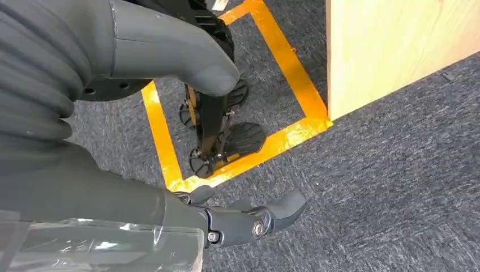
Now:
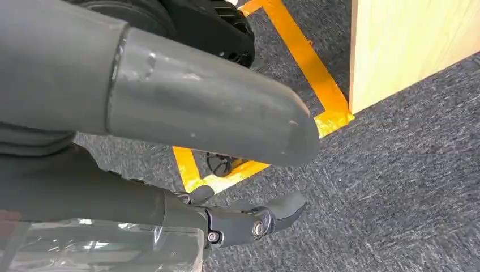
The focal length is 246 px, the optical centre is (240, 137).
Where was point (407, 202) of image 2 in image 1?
[378, 206]
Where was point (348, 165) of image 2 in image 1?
[326, 169]
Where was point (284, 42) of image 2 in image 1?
[269, 48]
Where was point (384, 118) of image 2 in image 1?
[360, 125]
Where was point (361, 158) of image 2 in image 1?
[338, 164]
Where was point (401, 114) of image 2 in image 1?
[376, 122]
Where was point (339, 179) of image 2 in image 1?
[316, 183]
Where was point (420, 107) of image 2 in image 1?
[394, 116]
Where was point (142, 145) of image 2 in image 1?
[125, 144]
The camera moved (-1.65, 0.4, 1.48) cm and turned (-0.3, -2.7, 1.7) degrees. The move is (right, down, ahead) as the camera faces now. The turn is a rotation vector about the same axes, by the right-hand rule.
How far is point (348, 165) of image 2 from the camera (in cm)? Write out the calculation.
Same point in image 1: (326, 169)
Lens distortion: small
With the camera's turn undone = (326, 169) rotated by (0.3, 2.7, -1.7) degrees = (340, 165)
Parallax in x = 340 - 348 = -8 px, too small to triangulate
Depth by eye ≈ 61.2 cm
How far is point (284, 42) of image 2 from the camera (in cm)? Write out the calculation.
Same point in image 1: (269, 48)
Lens distortion: small
With the camera's turn undone = (269, 48) rotated by (0.3, 2.7, -1.7) degrees = (278, 45)
Parallax in x = 278 - 284 = -6 px, too small to triangulate
Depth by eye ≈ 79.5 cm
